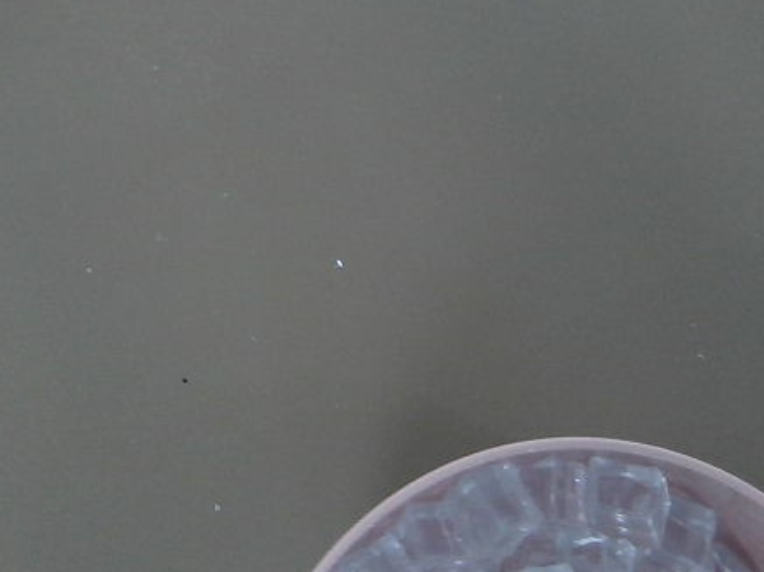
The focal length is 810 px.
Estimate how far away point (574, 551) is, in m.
0.276
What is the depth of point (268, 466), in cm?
33.7
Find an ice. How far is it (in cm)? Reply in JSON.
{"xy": [628, 494], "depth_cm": 27.2}
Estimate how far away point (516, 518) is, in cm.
27.3
